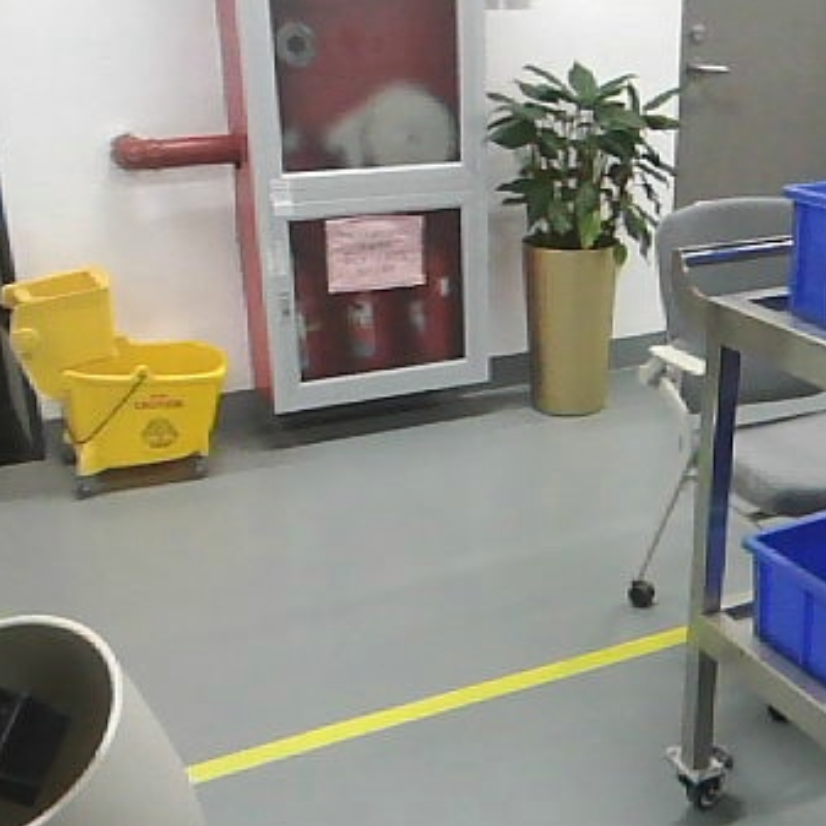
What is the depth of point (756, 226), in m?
2.575
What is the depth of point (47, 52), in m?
3.181
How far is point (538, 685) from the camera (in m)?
2.434
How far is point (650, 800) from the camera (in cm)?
213.7
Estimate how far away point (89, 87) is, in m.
3.252
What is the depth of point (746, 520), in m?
2.293
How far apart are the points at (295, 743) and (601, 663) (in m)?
0.639
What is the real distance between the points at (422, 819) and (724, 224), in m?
1.347
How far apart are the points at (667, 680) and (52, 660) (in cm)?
217.9
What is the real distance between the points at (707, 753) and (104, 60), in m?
2.573
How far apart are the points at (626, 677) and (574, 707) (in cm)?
21.4
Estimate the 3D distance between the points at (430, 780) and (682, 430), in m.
0.844
